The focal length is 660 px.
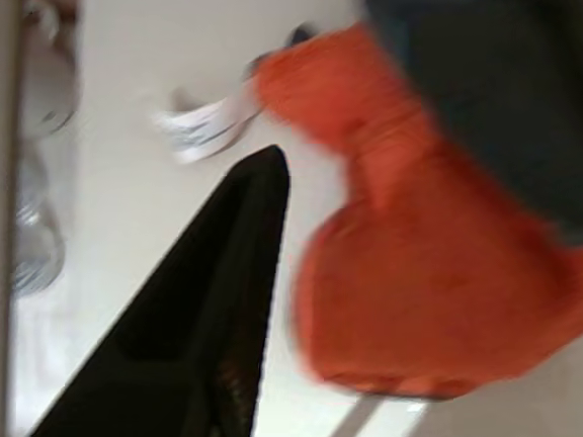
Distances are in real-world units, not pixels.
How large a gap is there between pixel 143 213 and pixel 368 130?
0.099m

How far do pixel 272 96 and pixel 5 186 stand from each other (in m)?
0.132

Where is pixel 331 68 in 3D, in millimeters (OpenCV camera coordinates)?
(12, -43, 188)

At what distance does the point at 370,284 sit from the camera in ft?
0.592

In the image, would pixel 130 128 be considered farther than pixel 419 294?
Yes

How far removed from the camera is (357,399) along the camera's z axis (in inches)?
8.70

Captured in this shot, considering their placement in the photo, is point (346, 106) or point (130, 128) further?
point (130, 128)

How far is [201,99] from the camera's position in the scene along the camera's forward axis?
9.55 inches

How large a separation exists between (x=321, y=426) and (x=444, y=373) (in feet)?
0.193

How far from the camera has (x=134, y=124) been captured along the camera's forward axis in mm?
248

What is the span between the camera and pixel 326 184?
23.1cm

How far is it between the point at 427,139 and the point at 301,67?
45 mm

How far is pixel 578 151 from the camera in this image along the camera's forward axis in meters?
0.160

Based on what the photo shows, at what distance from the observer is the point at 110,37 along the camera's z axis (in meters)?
0.252

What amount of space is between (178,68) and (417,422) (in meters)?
0.149

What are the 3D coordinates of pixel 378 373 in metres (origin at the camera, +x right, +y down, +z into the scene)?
(0.025, 0.043, 0.184)

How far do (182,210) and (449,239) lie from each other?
10.5cm

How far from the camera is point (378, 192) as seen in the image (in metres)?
0.179

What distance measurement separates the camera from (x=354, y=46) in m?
0.189

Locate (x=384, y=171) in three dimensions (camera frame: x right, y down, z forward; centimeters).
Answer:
(2.5, -1.3, 17.8)
